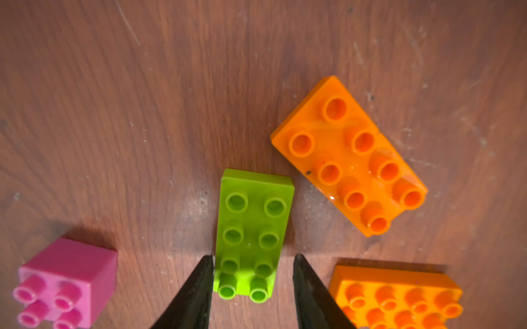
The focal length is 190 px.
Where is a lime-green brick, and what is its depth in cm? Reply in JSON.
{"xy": [255, 195], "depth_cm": 8.0}
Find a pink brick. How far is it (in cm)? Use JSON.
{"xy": [64, 291], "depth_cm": 8.5}
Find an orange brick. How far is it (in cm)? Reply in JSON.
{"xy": [328, 137], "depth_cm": 7.3}
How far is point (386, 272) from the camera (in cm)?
10.6
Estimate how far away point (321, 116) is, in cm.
6.9
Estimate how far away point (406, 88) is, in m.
0.077
